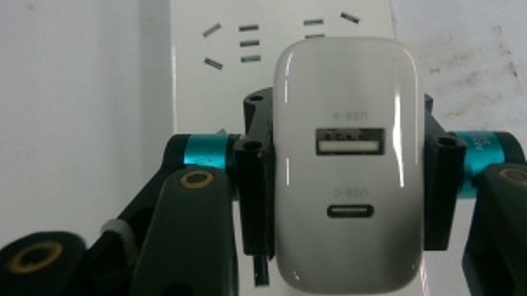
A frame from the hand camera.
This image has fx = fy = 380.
Question: how wide would u say the adapter is
Measure in cm.
Answer: approximately 3.3 centimetres

Question: Guess the length of the adapter. Measure in cm.
Answer: approximately 6.0 centimetres

